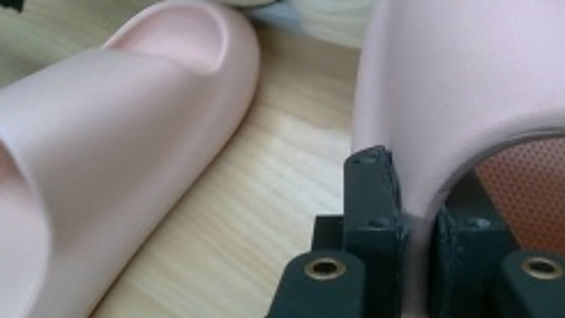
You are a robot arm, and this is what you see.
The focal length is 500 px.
farther one between the surface at (77, 210) and the surface at (390, 226): surface at (77, 210)
the surface at (236, 93) to the surface at (86, 199) dist (mm): 86
camera range to the surface at (466, 233) (mm): 70
depth of the surface at (86, 199) (mm): 238
deeper of the surface at (377, 47) and the surface at (236, 93): surface at (236, 93)
